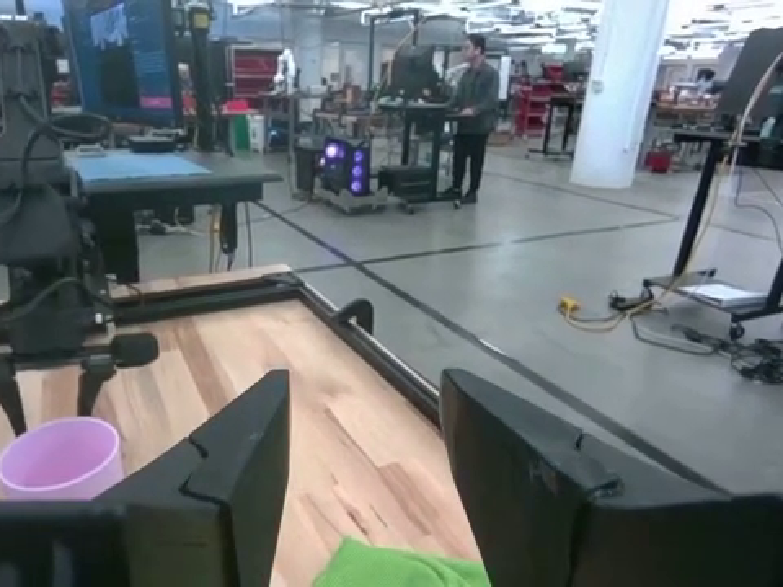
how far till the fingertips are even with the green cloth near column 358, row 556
180mm.
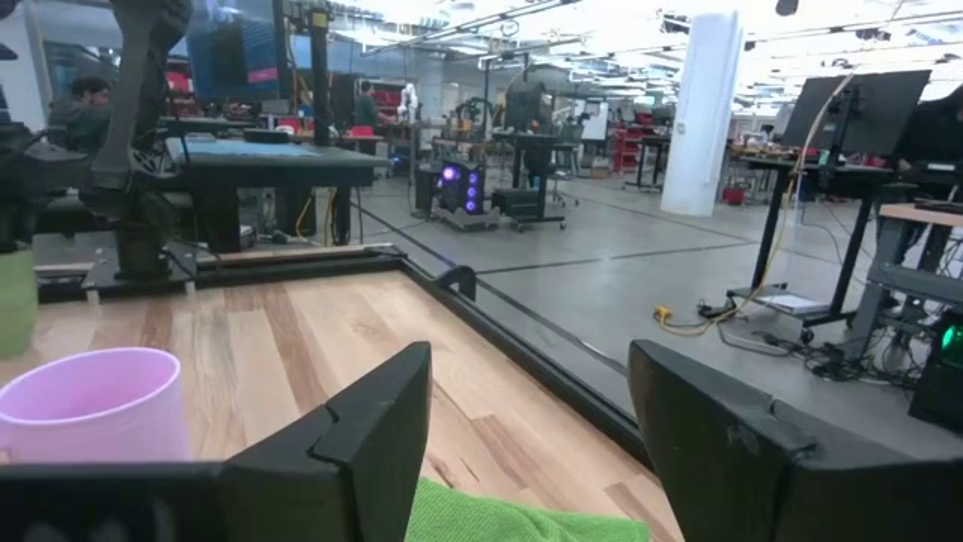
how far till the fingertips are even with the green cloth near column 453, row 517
97mm.
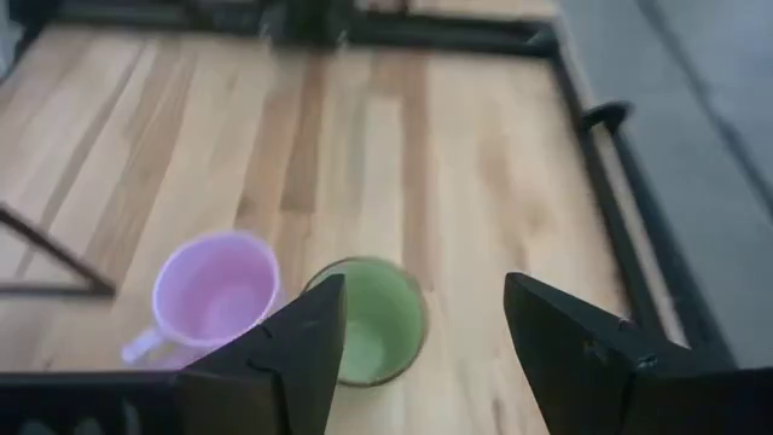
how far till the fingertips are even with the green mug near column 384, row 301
157mm.
